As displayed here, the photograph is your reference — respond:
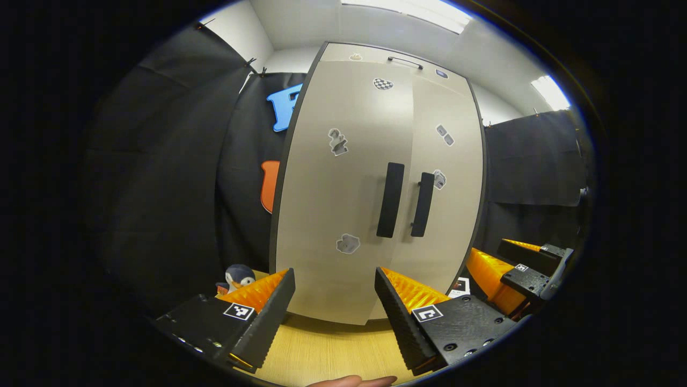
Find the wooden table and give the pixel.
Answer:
[322,351]

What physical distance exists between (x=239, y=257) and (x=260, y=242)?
164 millimetres

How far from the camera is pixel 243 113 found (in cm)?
68.0

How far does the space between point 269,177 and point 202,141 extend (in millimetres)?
394

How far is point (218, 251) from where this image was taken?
25.59 inches

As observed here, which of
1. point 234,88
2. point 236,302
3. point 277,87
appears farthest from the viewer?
point 277,87

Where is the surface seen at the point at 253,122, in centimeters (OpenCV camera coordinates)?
(-45.3, -43.0, 70.9)

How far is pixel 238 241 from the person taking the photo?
715 millimetres

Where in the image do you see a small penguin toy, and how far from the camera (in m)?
(238, 277), 0.387 m

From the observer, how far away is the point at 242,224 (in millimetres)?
717

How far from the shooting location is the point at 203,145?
54.2cm

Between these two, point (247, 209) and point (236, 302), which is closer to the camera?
point (236, 302)

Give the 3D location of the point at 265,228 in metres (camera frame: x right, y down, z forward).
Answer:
(-0.367, 0.172, 0.747)

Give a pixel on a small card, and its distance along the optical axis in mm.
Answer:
(460, 287), 535 mm

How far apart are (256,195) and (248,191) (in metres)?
0.05

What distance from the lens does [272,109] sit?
74.4 centimetres

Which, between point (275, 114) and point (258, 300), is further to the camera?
point (275, 114)

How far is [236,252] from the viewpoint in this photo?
0.71m

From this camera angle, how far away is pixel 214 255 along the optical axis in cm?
61.9

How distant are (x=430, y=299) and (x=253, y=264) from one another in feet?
2.96
